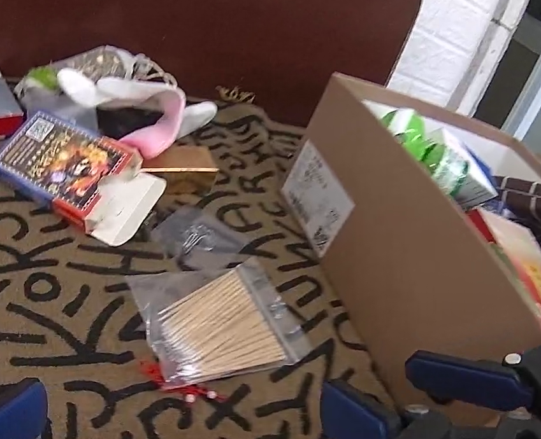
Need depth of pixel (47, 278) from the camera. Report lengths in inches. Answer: 10 inches, roughly.
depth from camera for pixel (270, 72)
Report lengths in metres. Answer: Close to 0.52 metres.
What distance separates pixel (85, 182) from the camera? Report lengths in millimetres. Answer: Estimated at 295 millimetres.
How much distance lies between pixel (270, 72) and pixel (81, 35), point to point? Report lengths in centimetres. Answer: Estimated: 21 centimetres.
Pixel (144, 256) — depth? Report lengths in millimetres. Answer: Pixel (144, 256) sits about 302 millimetres away.
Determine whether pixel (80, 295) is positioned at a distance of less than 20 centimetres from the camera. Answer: no
